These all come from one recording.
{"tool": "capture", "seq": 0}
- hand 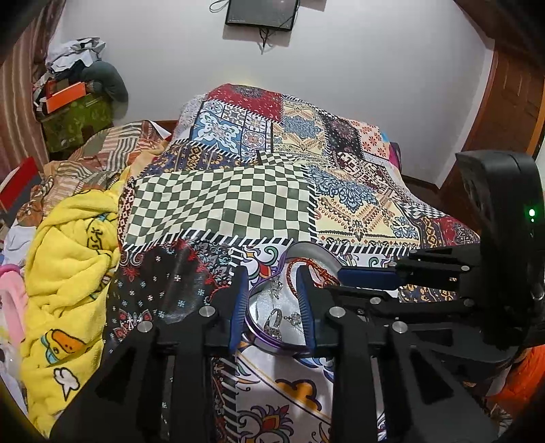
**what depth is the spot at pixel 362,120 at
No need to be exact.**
134 cm

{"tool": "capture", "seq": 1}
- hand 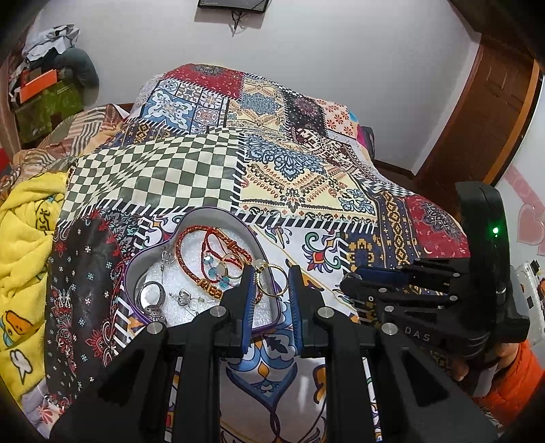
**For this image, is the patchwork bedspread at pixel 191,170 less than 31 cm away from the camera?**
yes

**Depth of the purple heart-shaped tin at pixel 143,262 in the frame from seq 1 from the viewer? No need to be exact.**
11 cm

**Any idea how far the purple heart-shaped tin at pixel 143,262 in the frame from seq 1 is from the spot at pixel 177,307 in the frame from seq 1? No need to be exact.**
3 cm

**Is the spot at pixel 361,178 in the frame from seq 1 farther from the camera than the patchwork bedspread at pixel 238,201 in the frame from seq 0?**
yes

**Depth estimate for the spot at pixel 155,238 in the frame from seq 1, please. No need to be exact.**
15 cm

